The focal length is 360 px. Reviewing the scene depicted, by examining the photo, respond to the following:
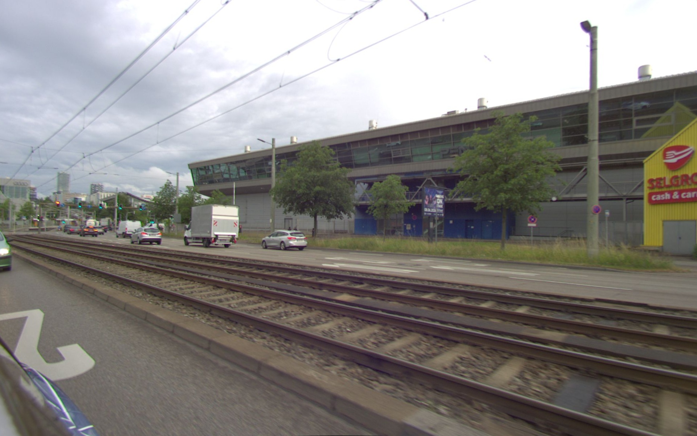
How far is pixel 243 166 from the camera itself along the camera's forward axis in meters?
73.2

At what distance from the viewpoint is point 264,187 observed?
71061 mm

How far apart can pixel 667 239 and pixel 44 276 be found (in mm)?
33481

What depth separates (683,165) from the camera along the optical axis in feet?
76.6

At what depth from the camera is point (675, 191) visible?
2383cm

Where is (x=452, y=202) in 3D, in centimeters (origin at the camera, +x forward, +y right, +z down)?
(4338, 1317, -167)

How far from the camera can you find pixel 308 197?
1327 inches

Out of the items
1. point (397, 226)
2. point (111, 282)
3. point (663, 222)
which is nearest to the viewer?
point (111, 282)

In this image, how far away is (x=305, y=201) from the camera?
33.5 meters

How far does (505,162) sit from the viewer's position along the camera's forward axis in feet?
73.5

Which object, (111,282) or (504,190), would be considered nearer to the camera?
(111,282)

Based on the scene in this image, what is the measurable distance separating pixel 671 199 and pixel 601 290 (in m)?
21.8

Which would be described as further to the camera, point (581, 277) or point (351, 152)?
point (351, 152)

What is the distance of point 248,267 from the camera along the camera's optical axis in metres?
13.5

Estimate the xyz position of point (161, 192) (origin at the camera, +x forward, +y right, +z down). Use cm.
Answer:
(7057, -3542, -453)

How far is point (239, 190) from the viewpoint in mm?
76891

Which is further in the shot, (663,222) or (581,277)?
(663,222)

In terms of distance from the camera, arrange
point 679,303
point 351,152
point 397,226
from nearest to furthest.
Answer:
1. point 679,303
2. point 397,226
3. point 351,152

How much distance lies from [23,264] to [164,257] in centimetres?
554

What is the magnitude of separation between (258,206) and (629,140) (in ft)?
205

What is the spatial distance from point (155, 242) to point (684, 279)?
32.6 metres

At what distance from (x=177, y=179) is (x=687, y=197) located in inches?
2702

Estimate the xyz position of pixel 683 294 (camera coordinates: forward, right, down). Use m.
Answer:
(8.78, 8.27, 1.84)
